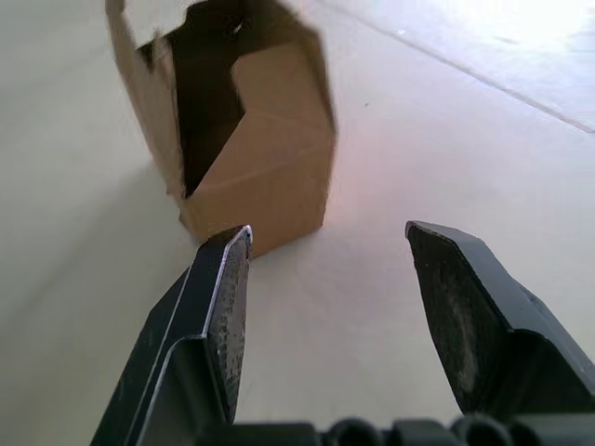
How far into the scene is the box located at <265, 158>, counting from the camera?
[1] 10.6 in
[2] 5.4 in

2

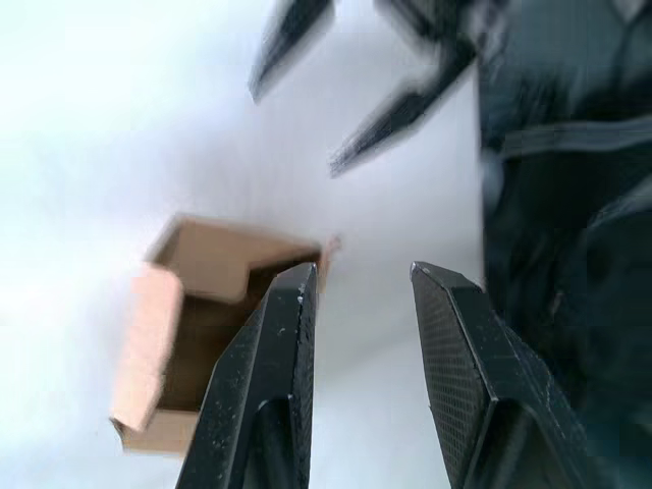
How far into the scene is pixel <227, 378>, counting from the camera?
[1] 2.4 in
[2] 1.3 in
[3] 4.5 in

1

